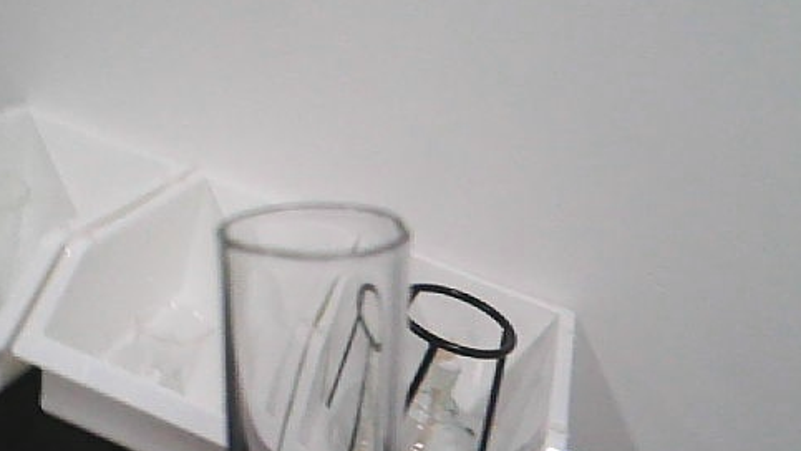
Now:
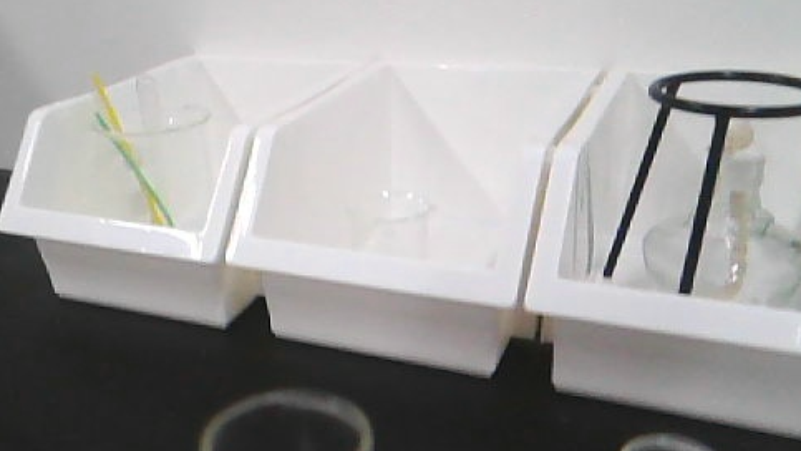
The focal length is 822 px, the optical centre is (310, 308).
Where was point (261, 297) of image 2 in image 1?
[39, 370]
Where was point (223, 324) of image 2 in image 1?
out of view
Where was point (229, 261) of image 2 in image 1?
[15, 353]
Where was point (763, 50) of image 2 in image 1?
[491, 263]
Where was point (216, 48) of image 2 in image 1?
[50, 105]
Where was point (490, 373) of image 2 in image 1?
out of view
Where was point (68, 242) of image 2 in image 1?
out of view
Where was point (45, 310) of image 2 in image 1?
out of view
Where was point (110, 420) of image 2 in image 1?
out of view
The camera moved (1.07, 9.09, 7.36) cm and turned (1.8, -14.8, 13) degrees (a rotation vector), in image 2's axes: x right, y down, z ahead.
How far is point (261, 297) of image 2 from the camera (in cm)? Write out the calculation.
In image 1: (39, 370)
Lens distortion: small
With the camera's turn undone = (39, 370) rotated by (-1.8, 14.8, -13) degrees = (281, 426)
Parallax in y = 426 - 297 = 129 px
Pixels from centre = 426 - 308 = 118 px
Depth = (focal length × move down - pixels from centre × move ahead) / parallax = (822 × 9.09 - 118 × 7.36) / 129 = (7471.98 - 868.48) / 129 = 6603.5 / 129 = 51.2 cm
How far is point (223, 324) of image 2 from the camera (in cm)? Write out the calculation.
In image 1: out of view, so can't triangulate
Depth by eye ≈ 48.4 cm
